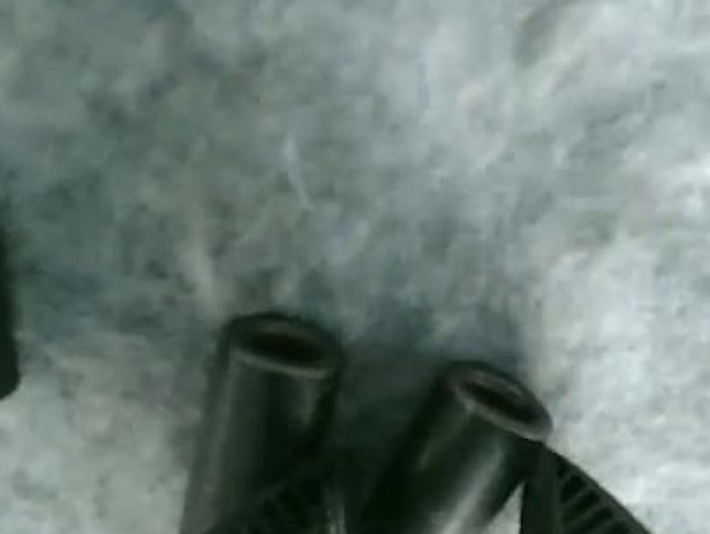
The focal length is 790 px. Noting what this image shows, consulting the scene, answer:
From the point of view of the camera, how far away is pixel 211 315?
0.121 m

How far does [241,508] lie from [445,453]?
28 millimetres

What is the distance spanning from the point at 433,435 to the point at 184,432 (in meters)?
0.043

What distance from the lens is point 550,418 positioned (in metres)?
0.114

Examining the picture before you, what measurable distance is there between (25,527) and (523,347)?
0.089 meters

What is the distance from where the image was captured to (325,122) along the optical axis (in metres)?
0.111

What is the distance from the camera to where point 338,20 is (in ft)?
0.351

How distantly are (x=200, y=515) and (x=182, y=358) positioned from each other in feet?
0.079

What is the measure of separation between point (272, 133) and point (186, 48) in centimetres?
1.5

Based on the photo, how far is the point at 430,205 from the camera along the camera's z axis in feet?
0.368

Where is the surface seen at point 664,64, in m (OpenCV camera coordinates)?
(0.040, -0.026, 0.103)

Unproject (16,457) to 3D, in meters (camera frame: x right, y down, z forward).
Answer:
(-0.055, 0.031, 0.133)

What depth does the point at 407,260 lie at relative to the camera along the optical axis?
0.115 m

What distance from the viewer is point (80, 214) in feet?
0.389

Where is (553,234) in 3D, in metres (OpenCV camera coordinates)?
(0.028, -0.005, 0.111)

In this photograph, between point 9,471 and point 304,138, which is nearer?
point 304,138

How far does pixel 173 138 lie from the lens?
0.114 metres

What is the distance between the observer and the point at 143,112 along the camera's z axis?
0.372ft

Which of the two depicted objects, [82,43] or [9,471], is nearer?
[82,43]

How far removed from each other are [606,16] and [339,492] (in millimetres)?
74
